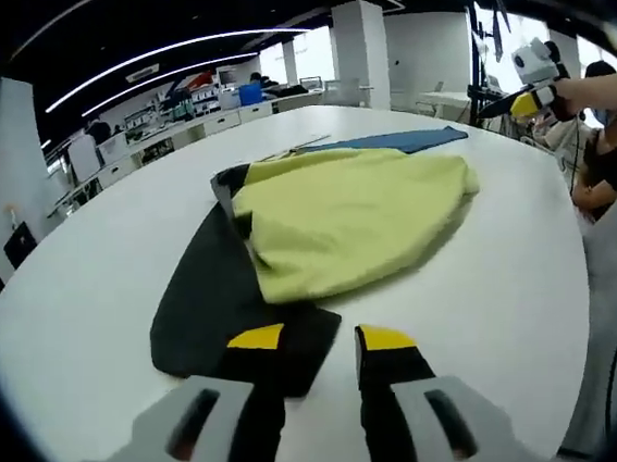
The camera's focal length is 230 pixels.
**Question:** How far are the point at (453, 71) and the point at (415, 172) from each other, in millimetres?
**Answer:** 5001 mm

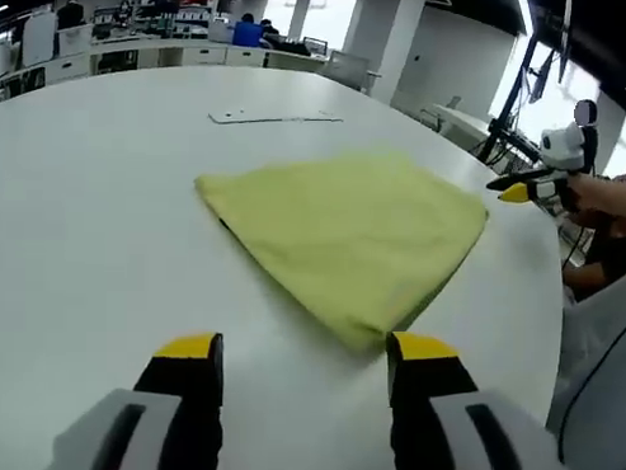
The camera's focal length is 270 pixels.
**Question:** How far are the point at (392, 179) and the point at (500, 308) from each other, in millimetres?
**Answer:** 226 mm

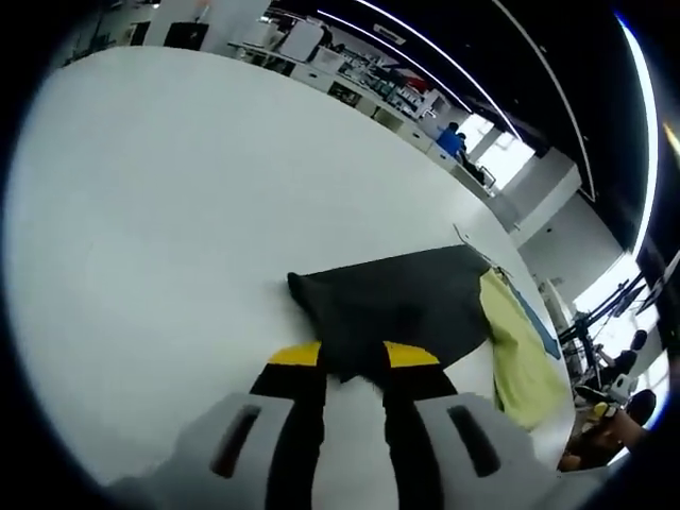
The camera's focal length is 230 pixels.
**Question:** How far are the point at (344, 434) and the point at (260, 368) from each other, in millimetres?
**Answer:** 60 mm

